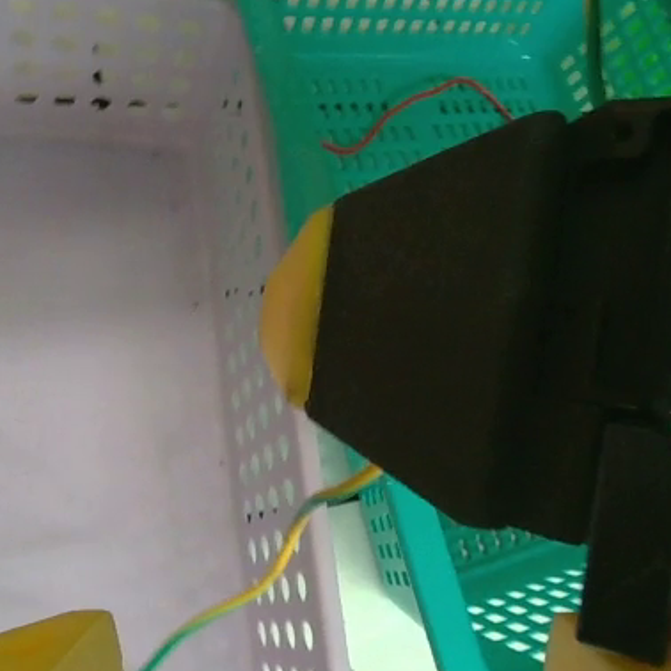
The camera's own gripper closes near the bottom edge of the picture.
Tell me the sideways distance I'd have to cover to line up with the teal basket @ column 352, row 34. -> right 1.2cm
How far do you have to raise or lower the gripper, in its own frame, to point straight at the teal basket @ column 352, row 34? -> up 7.6cm
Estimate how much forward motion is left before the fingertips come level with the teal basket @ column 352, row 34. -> approx. 34.0cm
